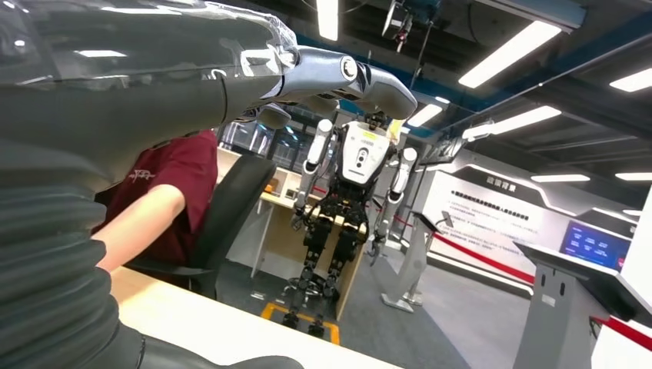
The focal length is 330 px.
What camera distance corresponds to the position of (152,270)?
73.8 cm

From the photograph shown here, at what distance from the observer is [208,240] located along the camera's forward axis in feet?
2.742

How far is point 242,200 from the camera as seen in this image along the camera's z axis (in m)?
0.859
